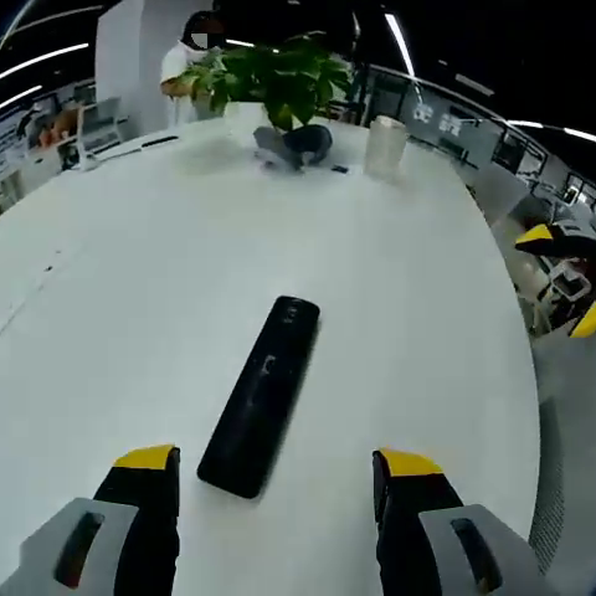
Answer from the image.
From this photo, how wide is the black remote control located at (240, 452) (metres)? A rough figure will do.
Around 0.04 metres.
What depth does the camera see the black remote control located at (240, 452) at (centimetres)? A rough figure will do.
Around 14 centimetres.
